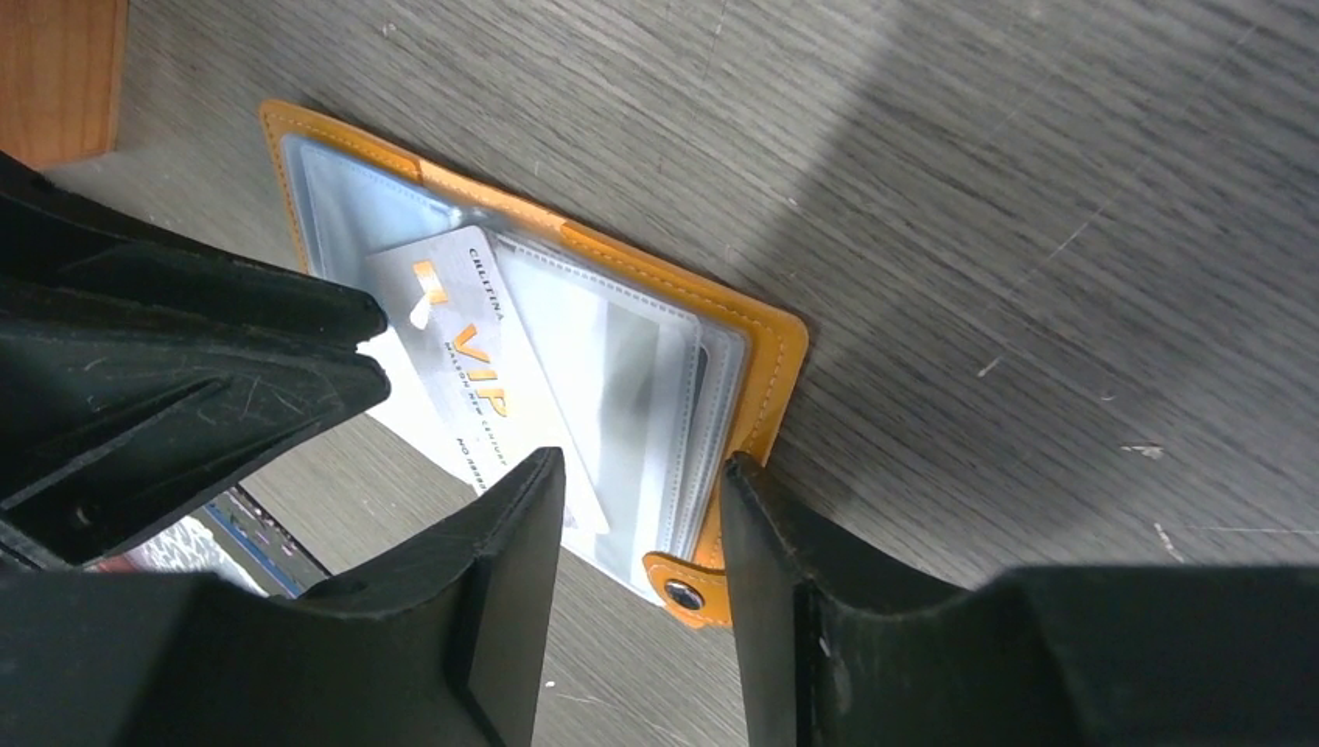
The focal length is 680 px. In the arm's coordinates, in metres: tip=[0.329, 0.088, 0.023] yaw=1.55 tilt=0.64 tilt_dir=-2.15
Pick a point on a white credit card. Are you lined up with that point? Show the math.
White credit card: pixel (437, 284)
Where the gripper would land, going straight down: (653, 448)
Gap right in the picture ≈ -0.063 m
Gap up in the picture ≈ 0.027 m
Picture right, in the arm's axes = (cos(yaw), sin(yaw)) = (cos(1.55), sin(1.55)) = (0.021, 1.000)
Picture up, in the arm's axes = (-sin(yaw), cos(yaw)) = (-1.000, 0.021)
Move = gap right × picture right + gap up × picture up = -0.063 × (0.021, 1.000) + 0.027 × (-1.000, 0.021) = (-0.028, -0.062) m
Target = tip + move = (0.329, 0.088) + (-0.028, -0.062) = (0.301, 0.026) m
Distance to move = √((-0.028)² + (-0.062)²) = 0.068 m
Lined up (within 0.02 m)? 0.068 ≥ 0.02, so no
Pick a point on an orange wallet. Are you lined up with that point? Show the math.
Orange wallet: pixel (355, 179)
Where the gripper would land, going straight down: (653, 448)
Gap right in the picture ≈ -0.088 m
Gap up in the picture ≈ 0.048 m
Picture right, in the arm's axes = (cos(yaw), sin(yaw)) = (cos(1.55), sin(1.55)) = (0.021, 1.000)
Picture up, in the arm's axes = (-sin(yaw), cos(yaw)) = (-1.000, 0.021)
Move = gap right × picture right + gap up × picture up = -0.088 × (0.021, 1.000) + 0.048 × (-1.000, 0.021) = (-0.050, -0.087) m
Target = tip + move = (0.329, 0.088) + (-0.050, -0.087) = (0.279, 0.001) m
Distance to move = √((-0.050)² + (-0.087)²) = 0.100 m
Lined up (within 0.02 m)? 0.100 ≥ 0.02, so no
